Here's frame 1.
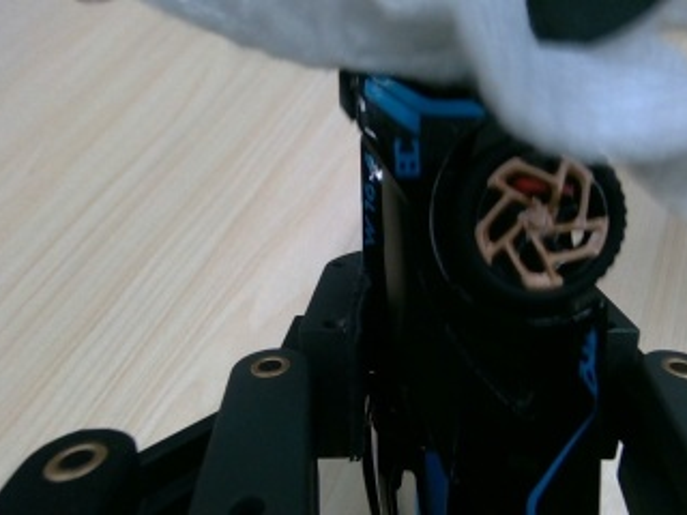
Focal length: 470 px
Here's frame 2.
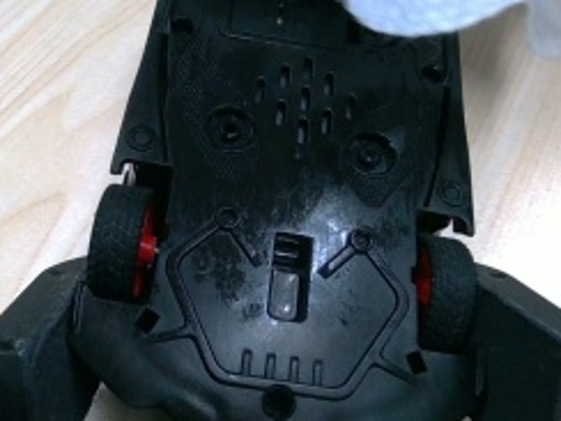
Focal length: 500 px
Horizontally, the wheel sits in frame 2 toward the left.
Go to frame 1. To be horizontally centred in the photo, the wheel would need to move left.
